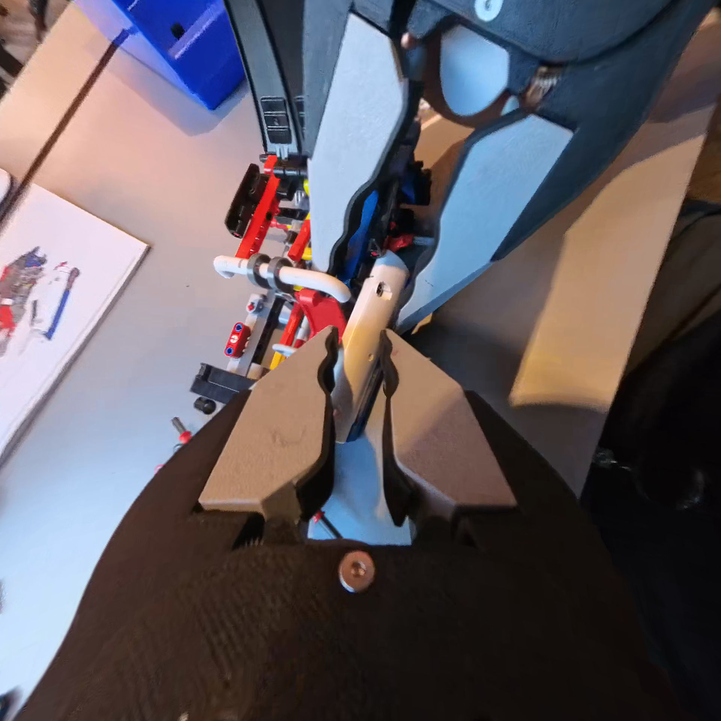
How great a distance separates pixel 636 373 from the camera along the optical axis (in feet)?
0.578

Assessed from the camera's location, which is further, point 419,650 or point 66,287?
point 66,287

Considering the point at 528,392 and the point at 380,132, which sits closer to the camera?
the point at 380,132

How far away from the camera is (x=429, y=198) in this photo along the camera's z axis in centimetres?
18.6

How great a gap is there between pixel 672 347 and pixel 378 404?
7.54 inches

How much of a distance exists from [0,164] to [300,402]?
22.15 inches

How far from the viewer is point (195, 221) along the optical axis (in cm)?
25.7

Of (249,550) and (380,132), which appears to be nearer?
(249,550)

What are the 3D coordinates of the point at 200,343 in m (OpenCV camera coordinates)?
(-0.119, -0.013, 0.225)

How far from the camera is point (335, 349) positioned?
5.06 inches

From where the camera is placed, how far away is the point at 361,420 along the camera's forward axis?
16.2 cm

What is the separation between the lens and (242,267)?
0.149 m

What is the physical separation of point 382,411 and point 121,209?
1.034 feet

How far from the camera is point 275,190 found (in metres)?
0.173

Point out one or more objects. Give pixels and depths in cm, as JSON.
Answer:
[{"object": "open instruction page", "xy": [58, 292], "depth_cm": 27.6}, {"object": "blue bin", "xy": [187, 47], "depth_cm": 23.4}, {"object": "small pin", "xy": [180, 425], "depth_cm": 20.2}, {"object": "white bent tube", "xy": [281, 273], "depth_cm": 14.2}, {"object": "grey table", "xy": [136, 175], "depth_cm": 29.4}, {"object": "partly built Lego vehicle", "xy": [312, 312], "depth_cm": 15.2}]

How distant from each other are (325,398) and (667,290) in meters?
0.256

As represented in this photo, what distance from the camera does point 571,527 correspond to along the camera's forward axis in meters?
0.060

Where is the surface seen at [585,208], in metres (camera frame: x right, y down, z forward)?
(0.132, -0.089, 0.178)
